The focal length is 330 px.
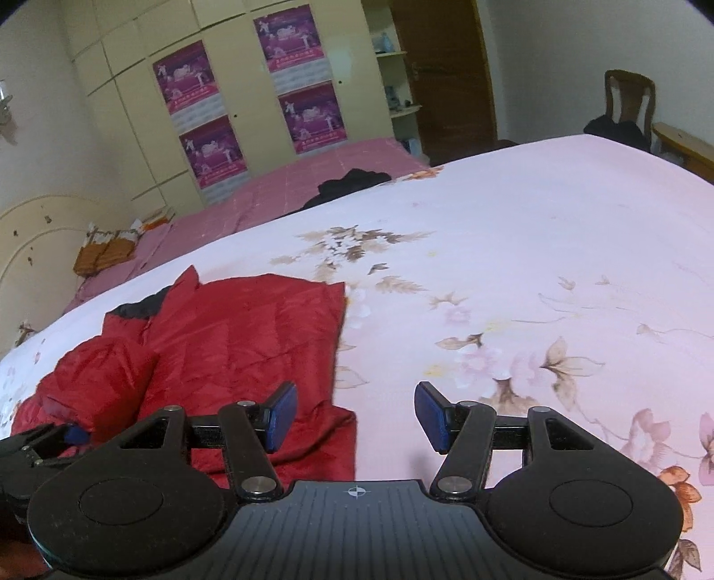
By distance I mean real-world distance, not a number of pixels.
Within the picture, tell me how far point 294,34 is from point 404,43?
1.071 m

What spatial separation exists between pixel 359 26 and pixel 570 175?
216.6 centimetres

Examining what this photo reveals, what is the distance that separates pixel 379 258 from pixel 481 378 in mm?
200

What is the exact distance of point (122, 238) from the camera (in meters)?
1.561

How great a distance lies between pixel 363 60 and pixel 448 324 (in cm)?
237.5

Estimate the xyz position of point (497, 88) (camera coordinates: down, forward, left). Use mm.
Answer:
(-2184, 2531, -1377)

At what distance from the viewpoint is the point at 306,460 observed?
8.23 inches

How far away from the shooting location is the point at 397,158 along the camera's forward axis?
4.640ft

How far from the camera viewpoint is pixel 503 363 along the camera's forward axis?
0.238 meters

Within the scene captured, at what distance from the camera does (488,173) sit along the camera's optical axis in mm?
501

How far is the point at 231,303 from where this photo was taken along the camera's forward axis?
0.365 metres

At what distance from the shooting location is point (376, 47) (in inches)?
81.88

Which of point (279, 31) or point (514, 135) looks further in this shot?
point (514, 135)

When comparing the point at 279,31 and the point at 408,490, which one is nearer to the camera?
the point at 408,490

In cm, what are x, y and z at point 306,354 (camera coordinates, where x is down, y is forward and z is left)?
(3.6, 26.8, 4.2)

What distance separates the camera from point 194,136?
6.404 ft

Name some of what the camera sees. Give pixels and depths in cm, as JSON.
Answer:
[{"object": "floral bedsheet", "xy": [513, 250], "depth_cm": 33.6}, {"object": "red padded jacket", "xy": [232, 344], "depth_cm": 30.3}, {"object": "wardrobe", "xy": [134, 89], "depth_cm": 157.3}]

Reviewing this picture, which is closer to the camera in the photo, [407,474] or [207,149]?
[407,474]
